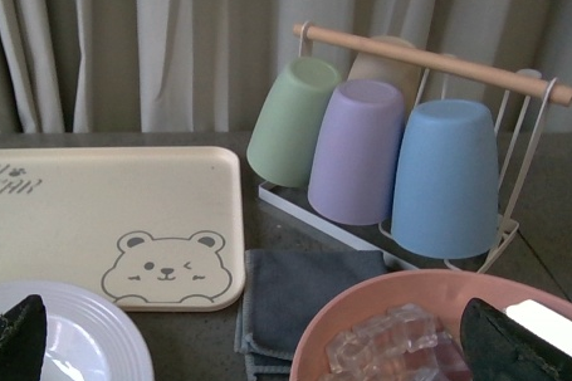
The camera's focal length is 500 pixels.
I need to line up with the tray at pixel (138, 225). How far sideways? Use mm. 85 left
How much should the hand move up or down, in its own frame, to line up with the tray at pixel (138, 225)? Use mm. 212 down
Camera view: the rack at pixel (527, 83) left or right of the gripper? right
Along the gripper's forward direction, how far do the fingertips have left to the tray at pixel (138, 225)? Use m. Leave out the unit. 0.357
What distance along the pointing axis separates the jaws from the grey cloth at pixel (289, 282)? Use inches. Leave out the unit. 10.1
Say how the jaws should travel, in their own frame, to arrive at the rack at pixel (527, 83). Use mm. 222 right, 39 down, 283 forward
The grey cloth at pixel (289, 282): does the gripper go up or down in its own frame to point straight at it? down
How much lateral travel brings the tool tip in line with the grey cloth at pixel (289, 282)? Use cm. 5.6 right
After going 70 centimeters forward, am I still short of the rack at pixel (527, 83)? No
